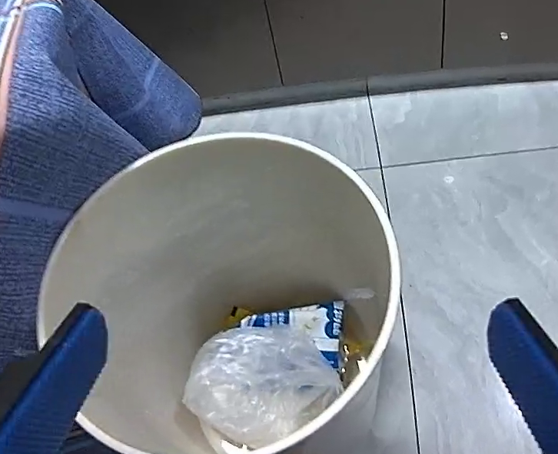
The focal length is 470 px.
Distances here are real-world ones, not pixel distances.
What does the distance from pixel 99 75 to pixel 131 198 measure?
0.12 metres

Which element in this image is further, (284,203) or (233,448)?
(233,448)

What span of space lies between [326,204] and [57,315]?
17.6cm

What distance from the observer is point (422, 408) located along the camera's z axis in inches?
24.08

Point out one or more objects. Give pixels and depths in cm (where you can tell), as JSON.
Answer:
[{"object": "blue-and-white wrapper", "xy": [310, 322], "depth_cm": 37.6}, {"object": "clear plastic bag", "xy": [257, 387]}, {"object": "bin", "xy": [214, 214], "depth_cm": 34.0}]

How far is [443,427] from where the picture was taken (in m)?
0.59

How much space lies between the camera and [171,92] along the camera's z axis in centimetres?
43.5

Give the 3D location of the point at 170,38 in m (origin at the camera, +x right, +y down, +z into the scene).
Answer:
(-0.219, -0.367, 0.864)

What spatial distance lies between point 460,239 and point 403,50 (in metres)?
0.40

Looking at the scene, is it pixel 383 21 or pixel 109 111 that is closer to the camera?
pixel 109 111

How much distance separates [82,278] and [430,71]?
0.85 m

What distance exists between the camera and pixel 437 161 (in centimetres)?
84.7

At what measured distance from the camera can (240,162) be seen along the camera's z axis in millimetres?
300

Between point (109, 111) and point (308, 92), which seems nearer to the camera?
point (109, 111)

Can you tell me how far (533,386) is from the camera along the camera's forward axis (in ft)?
0.28

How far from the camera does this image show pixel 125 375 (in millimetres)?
314

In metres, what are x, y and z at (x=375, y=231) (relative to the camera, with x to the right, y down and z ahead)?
(0.051, 0.003, 0.246)

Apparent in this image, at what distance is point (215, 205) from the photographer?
1.094ft
